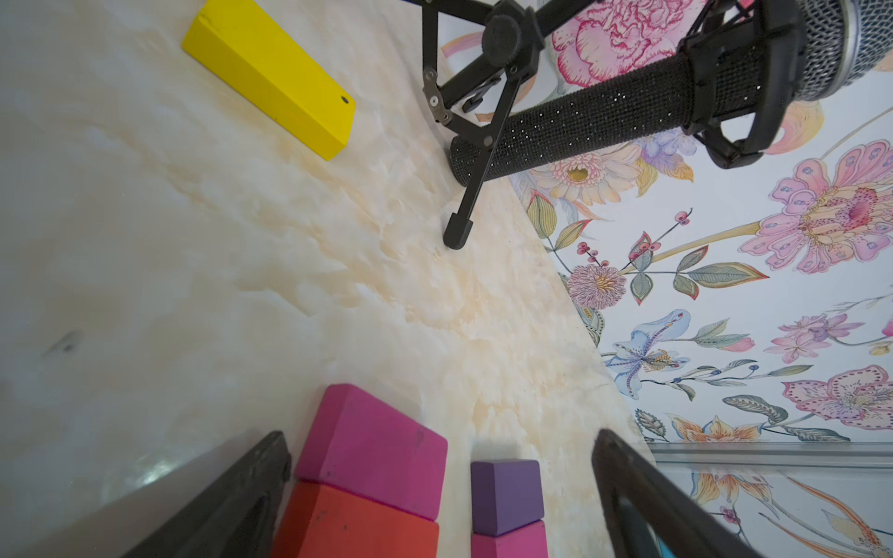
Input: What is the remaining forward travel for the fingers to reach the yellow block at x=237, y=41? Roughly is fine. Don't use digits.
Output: seventy-one millimetres
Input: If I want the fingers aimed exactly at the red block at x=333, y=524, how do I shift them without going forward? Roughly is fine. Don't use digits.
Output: thirty-two millimetres to the left, then sixteen millimetres down
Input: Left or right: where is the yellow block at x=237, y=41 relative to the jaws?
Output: left
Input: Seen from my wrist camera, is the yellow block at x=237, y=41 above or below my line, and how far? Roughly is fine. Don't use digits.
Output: one hundred six millimetres up
